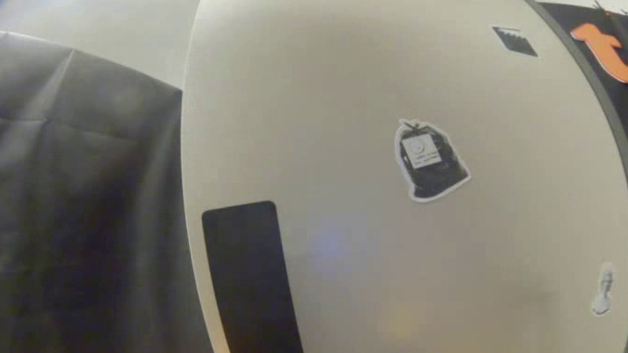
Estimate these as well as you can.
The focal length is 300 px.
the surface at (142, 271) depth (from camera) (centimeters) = 67.3
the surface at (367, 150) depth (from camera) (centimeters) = 15.9
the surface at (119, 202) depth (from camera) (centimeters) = 70.0
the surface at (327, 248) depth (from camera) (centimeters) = 14.0
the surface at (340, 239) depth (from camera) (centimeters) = 14.2
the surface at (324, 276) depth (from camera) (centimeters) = 13.5
